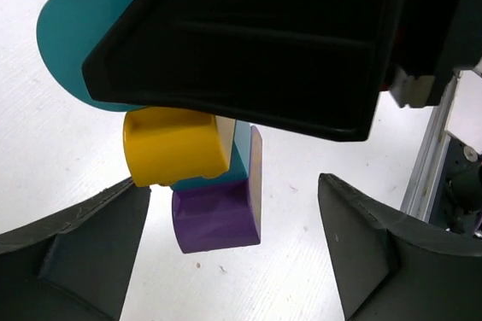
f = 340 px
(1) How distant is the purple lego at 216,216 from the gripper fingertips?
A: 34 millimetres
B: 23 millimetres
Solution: A: 34 millimetres
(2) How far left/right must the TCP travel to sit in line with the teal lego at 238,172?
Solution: right by 4 millimetres
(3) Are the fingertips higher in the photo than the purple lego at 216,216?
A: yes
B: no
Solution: A: yes
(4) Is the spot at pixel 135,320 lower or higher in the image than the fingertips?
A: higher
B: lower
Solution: B: lower
